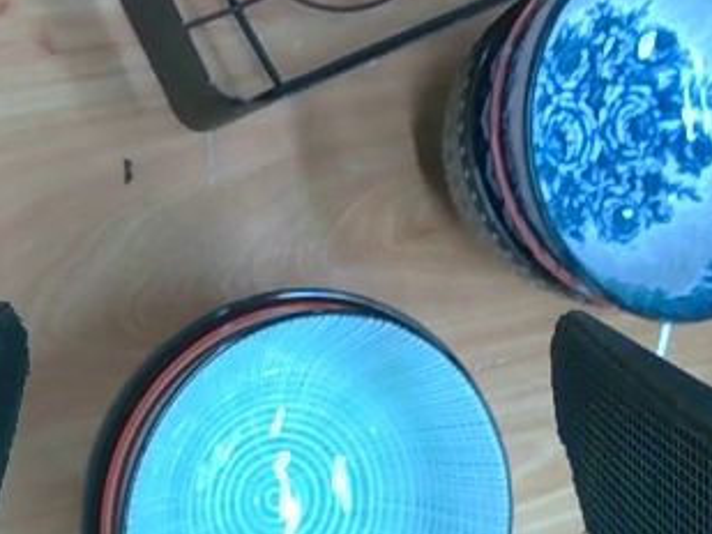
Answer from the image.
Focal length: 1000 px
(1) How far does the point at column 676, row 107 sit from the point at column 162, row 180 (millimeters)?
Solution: 178 mm
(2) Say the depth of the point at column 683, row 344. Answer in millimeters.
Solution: 411 mm
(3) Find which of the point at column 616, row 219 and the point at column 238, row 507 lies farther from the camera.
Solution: the point at column 616, row 219
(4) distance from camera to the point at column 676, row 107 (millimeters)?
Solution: 346 mm
